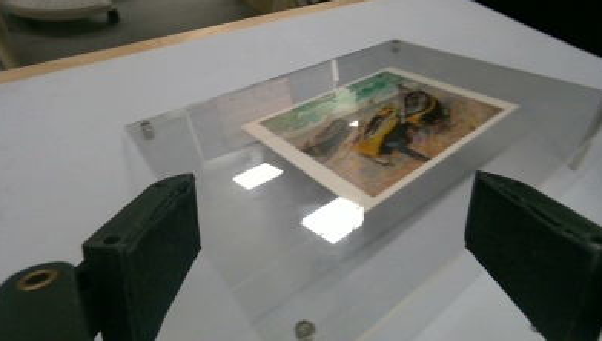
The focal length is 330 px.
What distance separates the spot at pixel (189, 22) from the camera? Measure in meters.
1.613
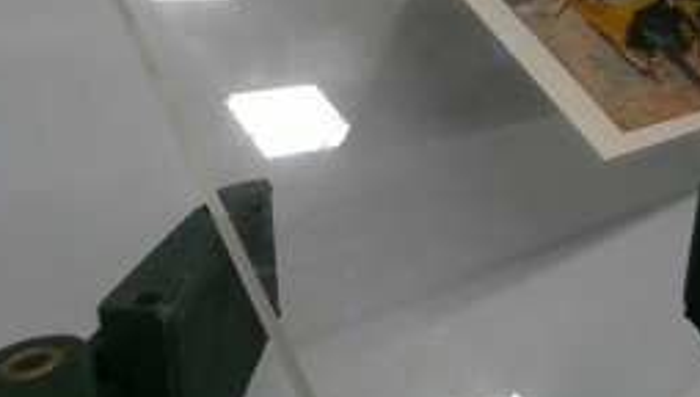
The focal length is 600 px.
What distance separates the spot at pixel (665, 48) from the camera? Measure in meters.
0.170
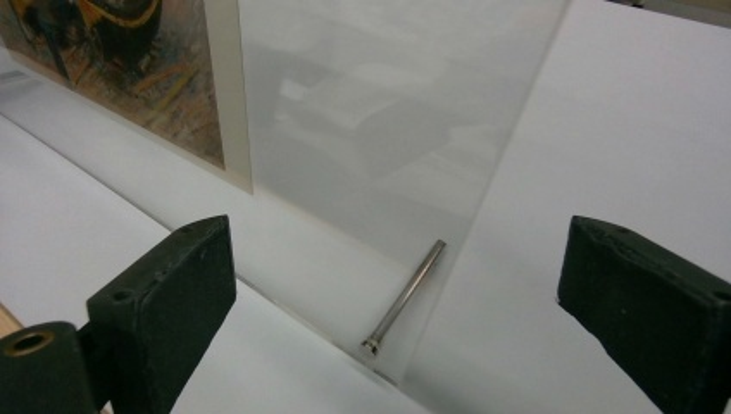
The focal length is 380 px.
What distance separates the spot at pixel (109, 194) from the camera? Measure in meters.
0.199
